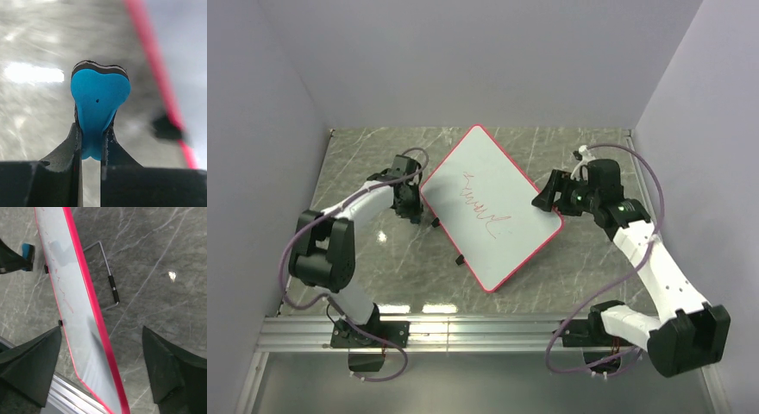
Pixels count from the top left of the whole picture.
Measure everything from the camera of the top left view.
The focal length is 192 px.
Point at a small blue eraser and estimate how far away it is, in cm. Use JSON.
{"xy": [97, 97], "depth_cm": 11.8}
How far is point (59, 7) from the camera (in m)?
0.138
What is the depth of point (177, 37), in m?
0.154
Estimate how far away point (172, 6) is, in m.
0.143
